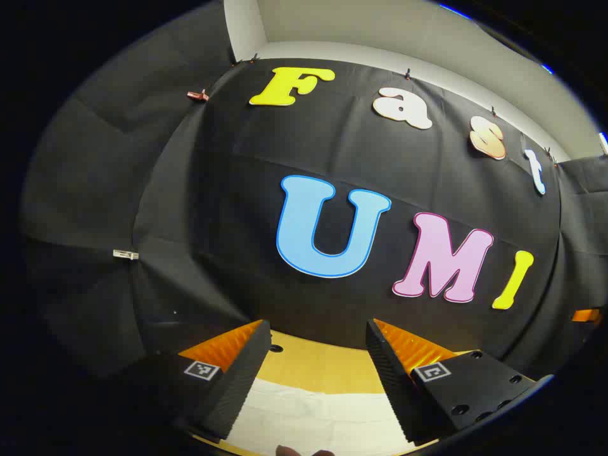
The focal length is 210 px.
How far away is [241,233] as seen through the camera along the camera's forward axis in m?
0.655

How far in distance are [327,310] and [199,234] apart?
554 millimetres

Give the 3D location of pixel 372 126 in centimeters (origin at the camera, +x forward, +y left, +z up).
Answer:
(57.4, -22.3, 38.8)

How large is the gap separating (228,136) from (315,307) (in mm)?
763

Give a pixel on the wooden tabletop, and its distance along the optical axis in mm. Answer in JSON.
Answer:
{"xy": [320, 364], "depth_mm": 556}

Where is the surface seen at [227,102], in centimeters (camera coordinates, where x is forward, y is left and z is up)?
(66.6, 34.3, 61.0)

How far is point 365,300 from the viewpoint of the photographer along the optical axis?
605mm

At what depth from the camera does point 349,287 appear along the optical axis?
60.8 cm

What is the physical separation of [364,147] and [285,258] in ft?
1.521

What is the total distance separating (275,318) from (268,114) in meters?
0.851

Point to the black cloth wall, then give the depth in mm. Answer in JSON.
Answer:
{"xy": [232, 190], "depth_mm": 646}

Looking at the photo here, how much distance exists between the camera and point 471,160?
539mm

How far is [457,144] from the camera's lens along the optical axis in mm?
552

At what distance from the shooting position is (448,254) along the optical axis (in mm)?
541

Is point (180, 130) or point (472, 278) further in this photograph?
point (180, 130)

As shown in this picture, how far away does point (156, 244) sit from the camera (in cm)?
66.2

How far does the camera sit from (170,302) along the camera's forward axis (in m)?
0.632
